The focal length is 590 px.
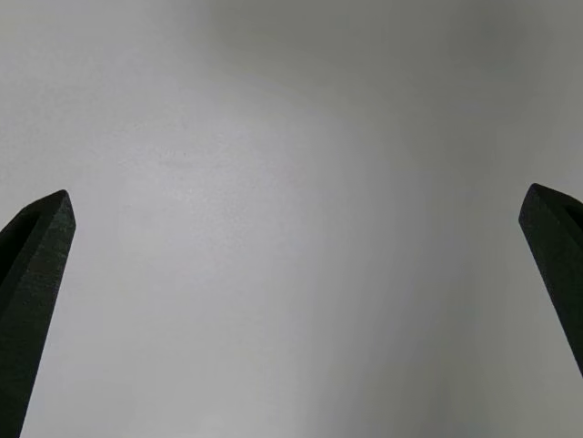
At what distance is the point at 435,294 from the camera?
0.280m

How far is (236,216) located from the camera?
264 mm

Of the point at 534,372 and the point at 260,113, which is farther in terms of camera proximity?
the point at 534,372

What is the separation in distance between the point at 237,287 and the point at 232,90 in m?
0.089

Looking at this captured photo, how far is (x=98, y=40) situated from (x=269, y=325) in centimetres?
14.7

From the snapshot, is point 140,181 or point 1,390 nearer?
point 1,390

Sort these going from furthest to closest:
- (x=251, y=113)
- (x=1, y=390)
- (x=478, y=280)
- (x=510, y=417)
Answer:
(x=510, y=417), (x=478, y=280), (x=251, y=113), (x=1, y=390)

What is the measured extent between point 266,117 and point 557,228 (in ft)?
0.513

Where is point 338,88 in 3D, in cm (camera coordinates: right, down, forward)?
(1.9, -5.4, 25.0)

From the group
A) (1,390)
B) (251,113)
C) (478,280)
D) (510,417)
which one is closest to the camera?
(1,390)

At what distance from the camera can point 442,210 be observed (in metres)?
0.268

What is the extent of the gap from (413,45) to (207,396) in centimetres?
18.9

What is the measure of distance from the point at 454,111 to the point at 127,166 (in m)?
0.141

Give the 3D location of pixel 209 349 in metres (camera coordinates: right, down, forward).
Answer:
(-0.040, 0.063, 0.284)

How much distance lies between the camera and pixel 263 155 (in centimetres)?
25.7

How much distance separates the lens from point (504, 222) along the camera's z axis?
27.1 cm

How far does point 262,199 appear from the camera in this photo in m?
0.263

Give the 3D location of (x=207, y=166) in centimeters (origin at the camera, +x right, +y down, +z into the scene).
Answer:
(-3.7, -2.3, 25.7)

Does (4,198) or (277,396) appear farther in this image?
(277,396)

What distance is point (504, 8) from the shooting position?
245mm

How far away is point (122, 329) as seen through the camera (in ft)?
0.913

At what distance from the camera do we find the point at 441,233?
27.1cm

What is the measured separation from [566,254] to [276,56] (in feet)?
0.529
